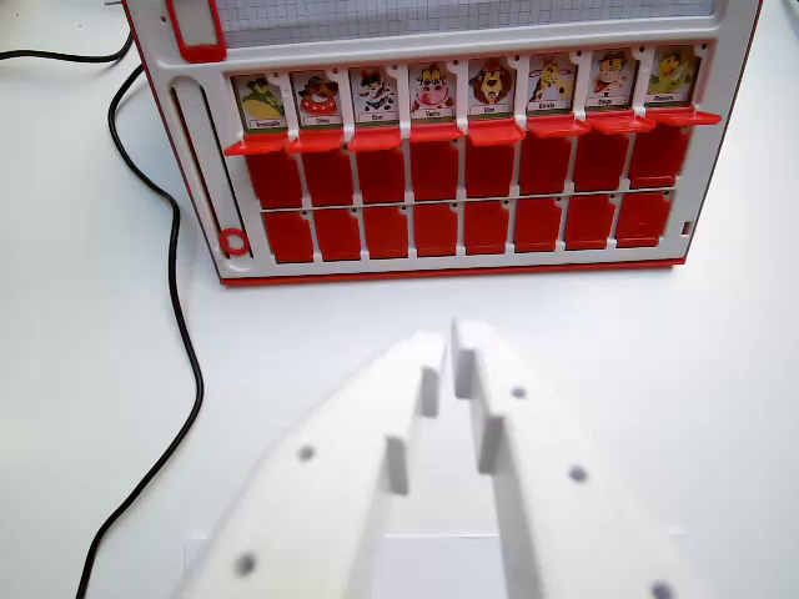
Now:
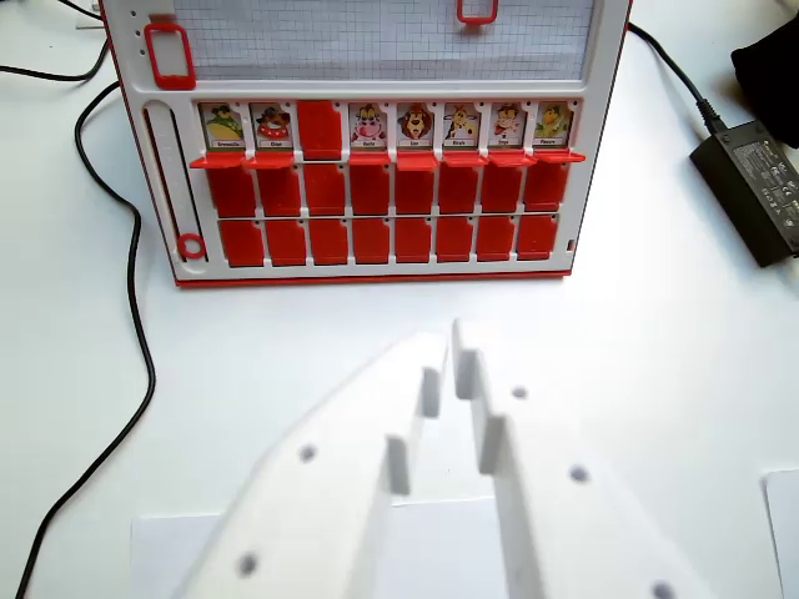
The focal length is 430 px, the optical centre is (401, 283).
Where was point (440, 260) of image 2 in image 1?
[518, 250]
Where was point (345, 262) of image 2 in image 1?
[405, 255]
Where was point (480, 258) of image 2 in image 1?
[569, 247]
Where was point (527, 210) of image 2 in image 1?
[633, 186]
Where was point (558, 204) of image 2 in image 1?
[675, 177]
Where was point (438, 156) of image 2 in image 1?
[521, 124]
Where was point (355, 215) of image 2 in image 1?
[416, 200]
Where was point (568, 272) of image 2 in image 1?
[682, 260]
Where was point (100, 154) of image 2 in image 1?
[136, 141]
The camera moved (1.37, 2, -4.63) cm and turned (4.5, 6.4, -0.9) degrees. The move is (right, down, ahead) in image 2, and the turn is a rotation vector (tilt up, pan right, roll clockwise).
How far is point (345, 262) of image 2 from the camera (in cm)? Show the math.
Match in image 1: (405, 255)
Lens distortion: small
Without the rotation = (405, 255) rotated by (-4.5, -6.4, 0.9) degrees = (357, 288)
Parallax in y = 288 − 262 = 26 px
Pixels from centre = 288 − 283 = 5 px
Depth = (focal length × move down − pixels from centre × move ahead) / parallax = (430 × 2 − 5 × (-4.63)) / 26 = (860 − (-23.15)) / 26 = 883.15 / 26 = 34.0 cm
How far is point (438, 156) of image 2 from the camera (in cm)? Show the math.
Match in image 1: (521, 124)
Lens distortion: small
Without the rotation = (521, 124) rotated by (-4.5, -6.4, 0.9) degrees = (470, 166)
Parallax in x = 470 − 438 = 32 px
Pixels from centre = 470 − 401 = 69 px
Depth = (focal length × move right − pixels from centre × move ahead) / parallax = (430 × 1.37 − 69 × (-4.63)) / 32 = (589.1 − (-319.47)) / 32 = 908.57 / 32 = 28.4 cm
